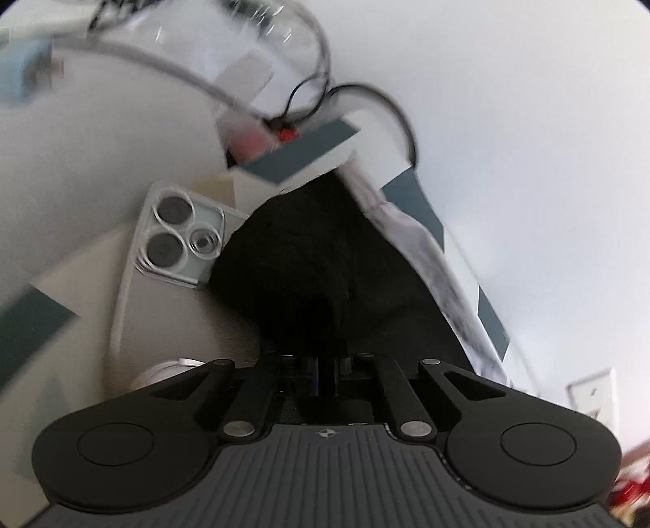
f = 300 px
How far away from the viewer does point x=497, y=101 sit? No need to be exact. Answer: About 26 cm.
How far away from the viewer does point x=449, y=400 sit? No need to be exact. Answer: About 7 cm.
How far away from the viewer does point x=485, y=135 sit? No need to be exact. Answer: About 29 cm.
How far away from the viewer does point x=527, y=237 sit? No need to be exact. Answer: About 32 cm.
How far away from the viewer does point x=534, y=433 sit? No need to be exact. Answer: About 5 cm.
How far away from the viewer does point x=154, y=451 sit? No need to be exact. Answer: About 5 cm.
